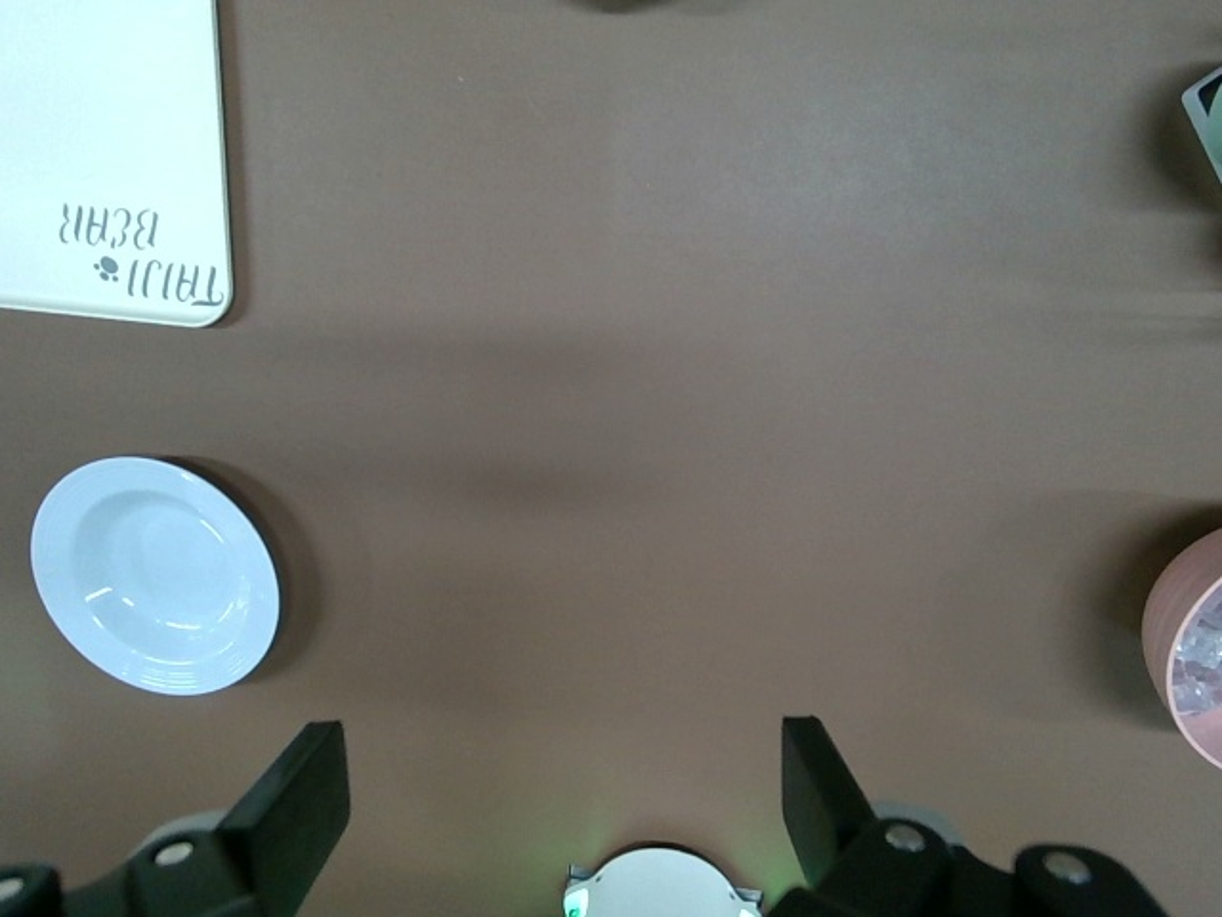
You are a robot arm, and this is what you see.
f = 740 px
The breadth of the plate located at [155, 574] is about 0.220 m.
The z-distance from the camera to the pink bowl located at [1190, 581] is 0.496 m.
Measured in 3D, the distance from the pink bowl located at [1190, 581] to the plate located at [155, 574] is 0.806 m.
